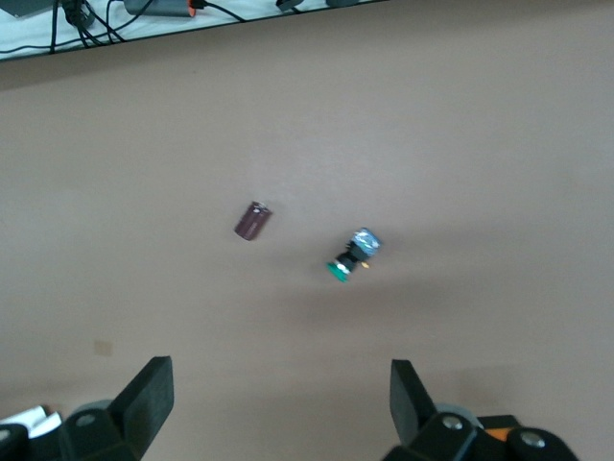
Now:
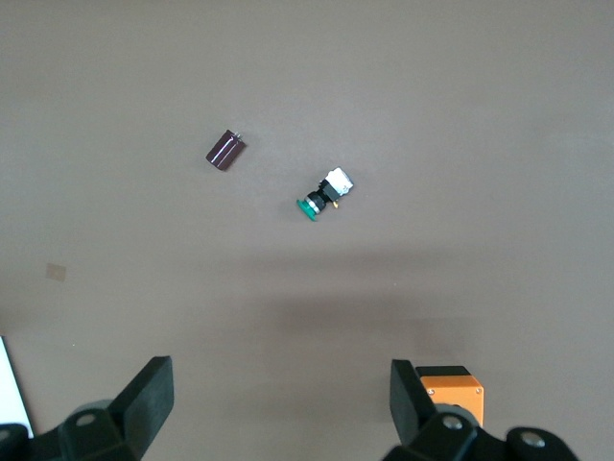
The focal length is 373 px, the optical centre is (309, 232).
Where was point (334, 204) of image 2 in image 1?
[363, 264]
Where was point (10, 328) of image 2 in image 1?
[65, 404]
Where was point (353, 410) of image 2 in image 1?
out of view
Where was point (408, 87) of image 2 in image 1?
[426, 141]
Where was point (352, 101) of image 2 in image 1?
[371, 160]
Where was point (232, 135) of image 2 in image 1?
[257, 206]
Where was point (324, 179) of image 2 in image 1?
[351, 240]
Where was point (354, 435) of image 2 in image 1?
out of view
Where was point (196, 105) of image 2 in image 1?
[220, 179]
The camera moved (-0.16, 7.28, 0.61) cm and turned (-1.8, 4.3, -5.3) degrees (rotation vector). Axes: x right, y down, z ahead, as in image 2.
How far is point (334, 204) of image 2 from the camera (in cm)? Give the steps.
In image 1: (363, 264)
Lens distortion: small
With the camera's turn undone = (363, 264) rotated by (1.8, -4.3, 5.3) degrees = (332, 256)
Shift in y = 256 − 204 = 52 px
Pixels from centre = 256 − 232 = 24 px
Depth = (focal length × move down − pixels from centre × move ahead) ÷ shift = (373 × 7.28 − 24 × 0.61) ÷ 52 = (2715.44 − 14.64) ÷ 52 = 2700.8 ÷ 52 = 51.9 cm
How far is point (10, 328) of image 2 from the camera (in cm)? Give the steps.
In image 1: (65, 404)
Lens distortion: small
With the camera's turn undone = (65, 404) rotated by (1.8, -4.3, 5.3) degrees = (11, 374)
Shift in y = 374 − 328 = 46 px
Pixels from centre = 374 − 232 = 142 px
Depth = (focal length × move down − pixels from centre × move ahead) ÷ shift = (373 × 7.28 − 142 × 0.61) ÷ 46 = (2715.44 − 86.62) ÷ 46 = 2628.82 ÷ 46 = 57.1 cm
